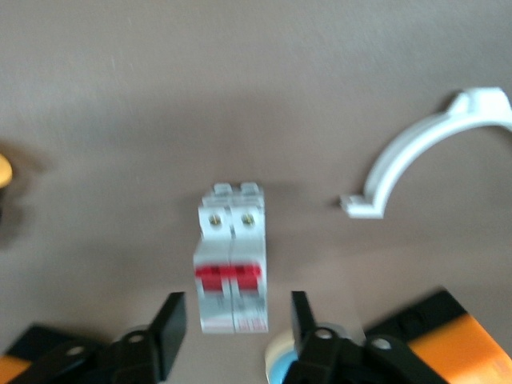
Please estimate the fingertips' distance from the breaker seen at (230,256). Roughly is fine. 3 centimetres
